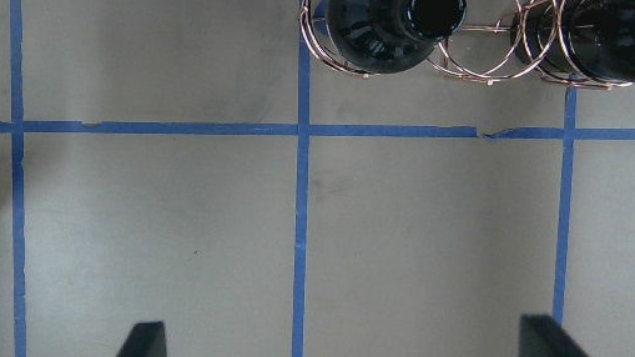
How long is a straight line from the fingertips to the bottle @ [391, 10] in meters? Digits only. 0.164
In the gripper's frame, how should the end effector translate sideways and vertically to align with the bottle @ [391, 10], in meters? 0.033 right and 0.099 up
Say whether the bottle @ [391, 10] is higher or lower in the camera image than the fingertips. higher
